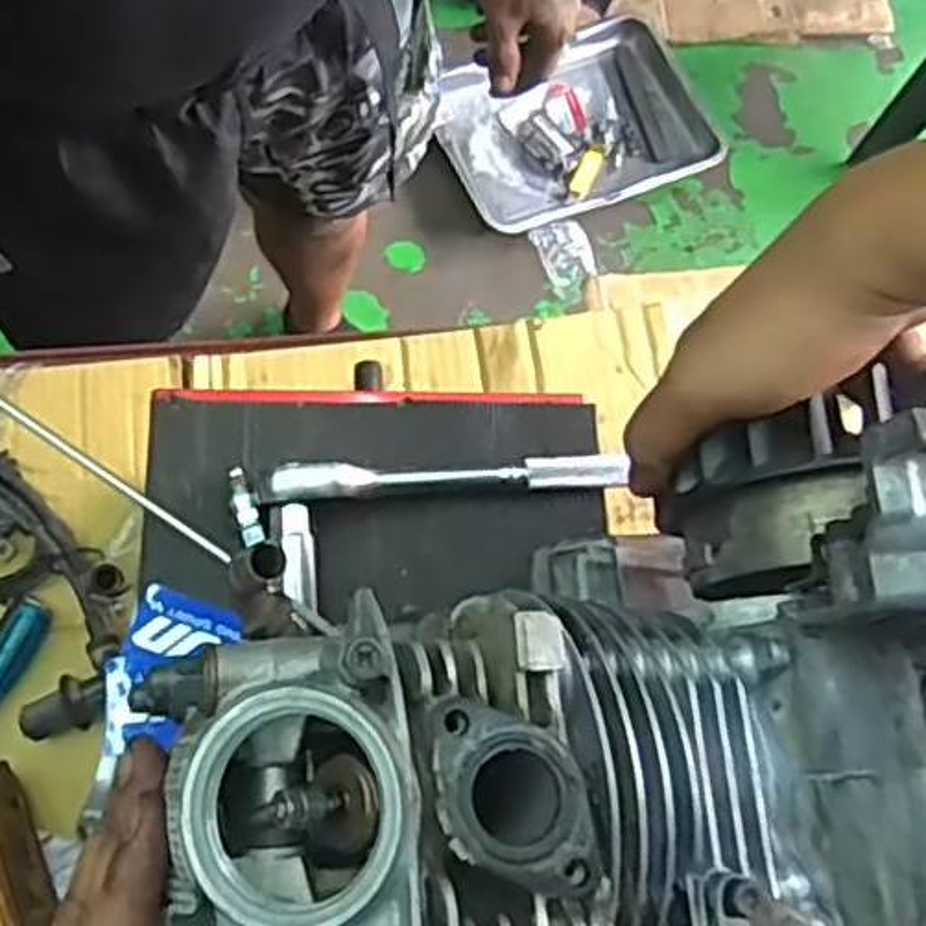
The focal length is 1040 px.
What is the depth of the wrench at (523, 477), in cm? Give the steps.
Edges: (262, 484), (629, 467)
Actual size across the line of sight ≈ 17.5 cm
Size in pixels = √((629 − 262)² + (484 − 467)²) = 367 px
Depth = focal length × actual size / size in pixels = 1040 × 17.5 / 367 = 49.6 cm
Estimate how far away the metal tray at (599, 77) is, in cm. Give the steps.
Edges: (451, 164), (690, 87)
Actual size across the line of sight ≈ 36.8 cm
Size in pixels = √((690 − 451)² + (164 − 87)²) = 251 px
Depth = focal length × actual size / size in pixels = 1040 × 36.8 / 251 = 152.5 cm
